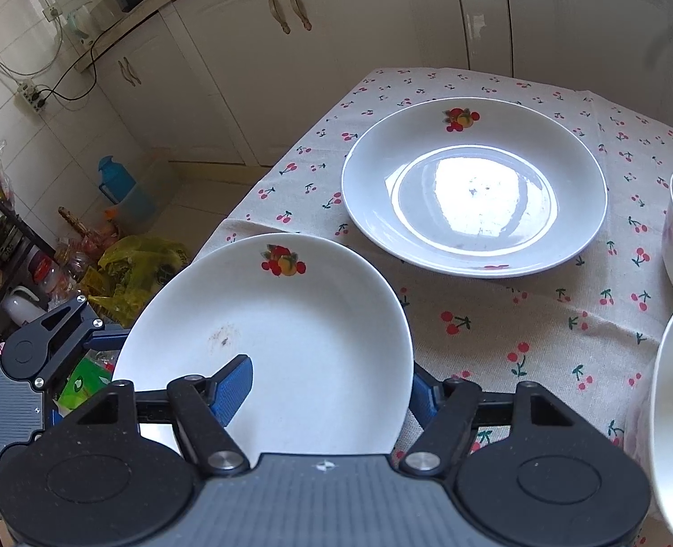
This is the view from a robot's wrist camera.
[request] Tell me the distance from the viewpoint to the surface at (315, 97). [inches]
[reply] 31 inches from the camera.
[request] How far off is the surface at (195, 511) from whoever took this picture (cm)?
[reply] 4 centimetres.
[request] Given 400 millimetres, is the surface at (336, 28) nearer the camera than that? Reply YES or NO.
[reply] NO
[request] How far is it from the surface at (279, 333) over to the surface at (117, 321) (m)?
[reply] 1.07 metres
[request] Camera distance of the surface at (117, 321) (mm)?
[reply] I'd estimate 976 millimetres.
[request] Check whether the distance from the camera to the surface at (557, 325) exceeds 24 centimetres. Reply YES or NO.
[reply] NO
